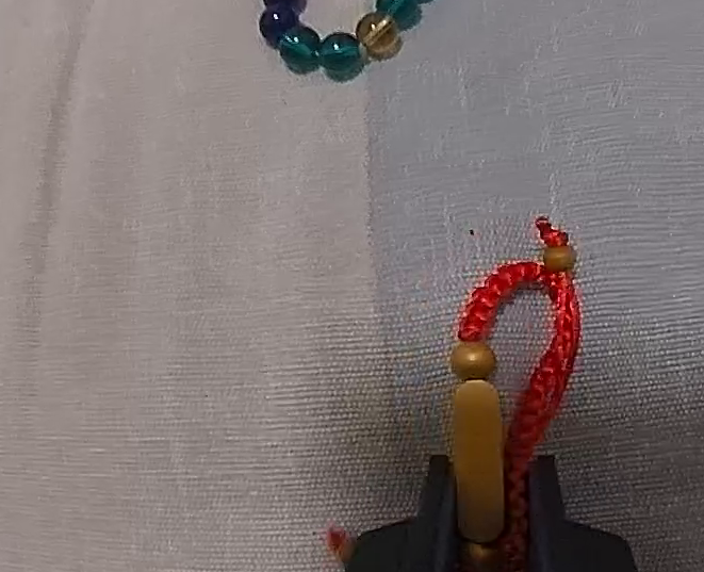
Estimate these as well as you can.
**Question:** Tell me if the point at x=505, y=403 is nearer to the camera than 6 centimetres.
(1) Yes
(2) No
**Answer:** 2

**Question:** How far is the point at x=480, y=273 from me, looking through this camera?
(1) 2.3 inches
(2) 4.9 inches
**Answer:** 2

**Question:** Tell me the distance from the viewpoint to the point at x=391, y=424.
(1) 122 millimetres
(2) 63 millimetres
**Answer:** 1

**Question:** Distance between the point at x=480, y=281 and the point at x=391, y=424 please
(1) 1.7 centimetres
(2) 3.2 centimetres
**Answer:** 2

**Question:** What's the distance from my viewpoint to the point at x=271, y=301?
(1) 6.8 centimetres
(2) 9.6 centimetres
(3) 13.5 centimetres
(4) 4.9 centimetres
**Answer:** 3

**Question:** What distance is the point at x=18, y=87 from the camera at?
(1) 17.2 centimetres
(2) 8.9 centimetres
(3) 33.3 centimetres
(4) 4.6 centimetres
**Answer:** 1

